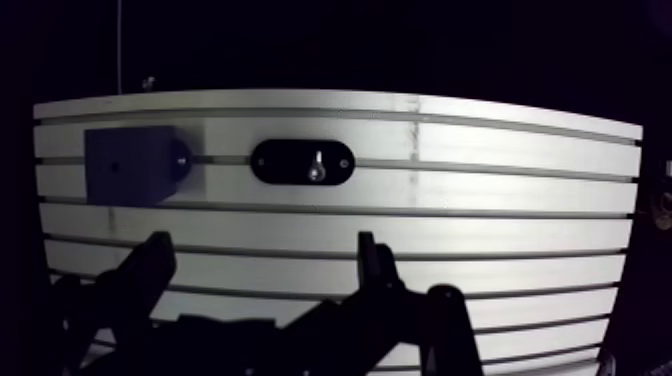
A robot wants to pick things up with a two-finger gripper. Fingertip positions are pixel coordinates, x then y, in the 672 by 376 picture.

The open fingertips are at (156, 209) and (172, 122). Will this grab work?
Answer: Yes

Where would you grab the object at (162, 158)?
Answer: [[136, 120], [161, 206]]

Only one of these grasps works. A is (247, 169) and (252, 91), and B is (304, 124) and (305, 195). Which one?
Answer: B

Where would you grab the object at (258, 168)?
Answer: [[298, 193], [303, 128]]

